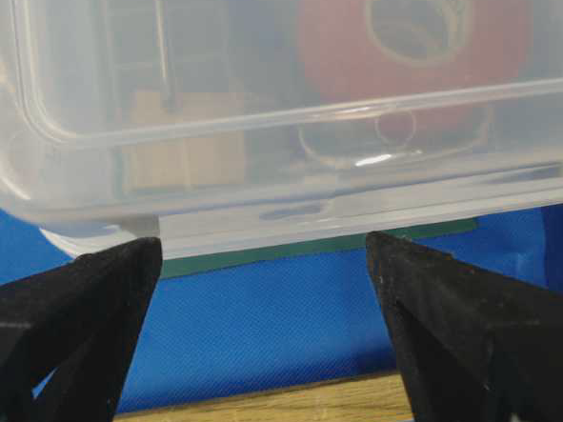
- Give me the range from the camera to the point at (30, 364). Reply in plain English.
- The point at (30, 364) lies at roughly 9 cm from the camera.
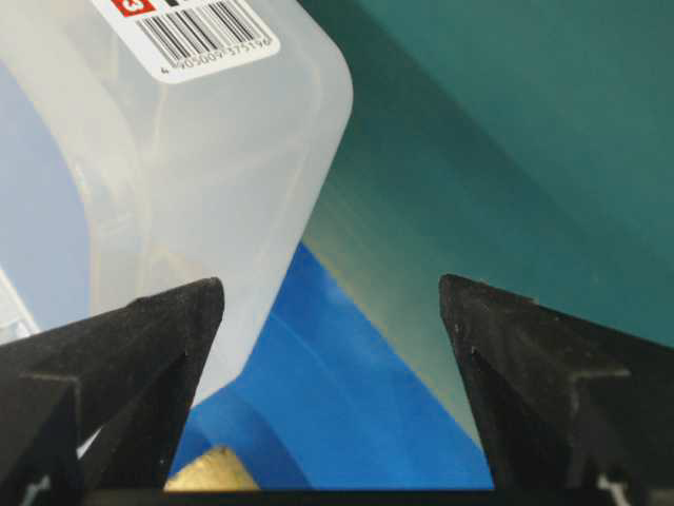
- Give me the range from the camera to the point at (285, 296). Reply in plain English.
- The point at (285, 296) lies at roughly 36 cm from the camera.
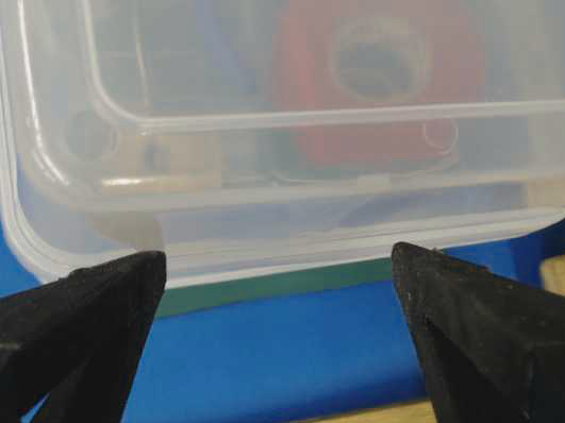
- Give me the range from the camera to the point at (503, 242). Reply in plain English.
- The point at (503, 242) lies at roughly 32 cm from the camera.
